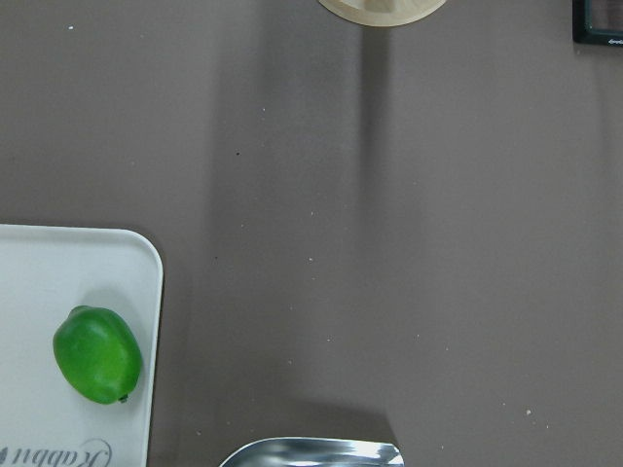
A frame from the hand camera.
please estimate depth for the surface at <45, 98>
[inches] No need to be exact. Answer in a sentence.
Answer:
The surface at <45, 98> lies at roughly 15 inches from the camera.
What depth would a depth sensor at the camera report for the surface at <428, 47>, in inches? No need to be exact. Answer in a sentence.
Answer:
The distance from the camera to the surface at <428, 47> is 15 inches.
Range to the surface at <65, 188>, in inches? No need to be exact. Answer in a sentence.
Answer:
From the viewpoint of this photo, the surface at <65, 188> is 14 inches away.
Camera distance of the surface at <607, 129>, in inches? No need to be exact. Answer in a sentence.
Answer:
The estimated depth of the surface at <607, 129> from the camera is 15 inches.
